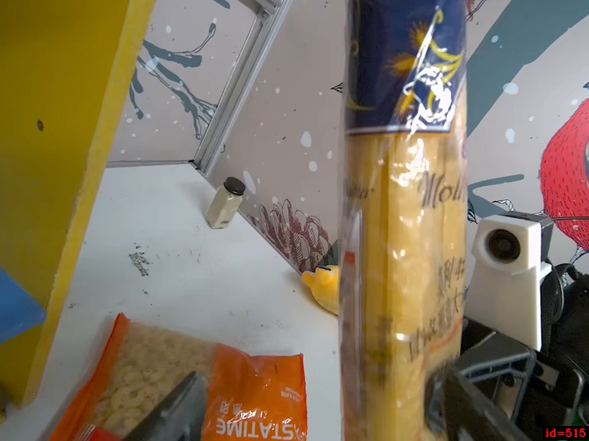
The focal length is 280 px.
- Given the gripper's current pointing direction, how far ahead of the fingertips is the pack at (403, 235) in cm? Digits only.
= 1.7
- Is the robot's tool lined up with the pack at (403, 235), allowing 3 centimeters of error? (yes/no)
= no
